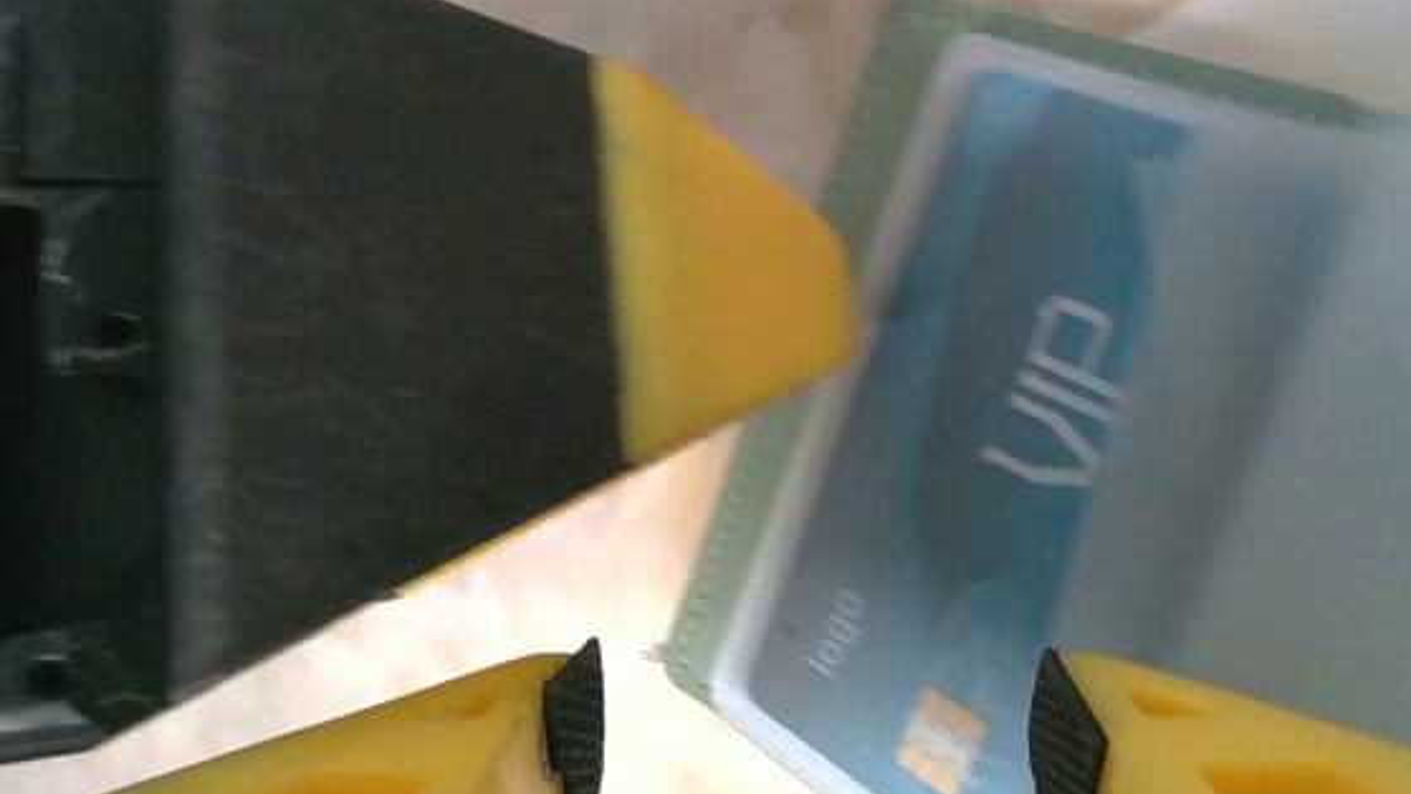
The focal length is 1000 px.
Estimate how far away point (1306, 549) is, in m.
0.096
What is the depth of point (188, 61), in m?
0.074
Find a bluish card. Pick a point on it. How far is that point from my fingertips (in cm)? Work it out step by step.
Where the fingertips would meet: pixel (816, 702), depth ≈ 9.3 cm
Bluish card: pixel (914, 608), depth ≈ 11.8 cm
Forward = object depth - fingertip depth = 11.8 - 9.3 = 2.5 cm
Right of the fingertips ≈ 1.2 cm
Down from the fingertips ≈ -0.2 cm
Total distance = √(forward² + right² + down²) = √(2.5² + 1.2² + (-0.2)²) = 2.8 cm
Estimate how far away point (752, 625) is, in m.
0.131
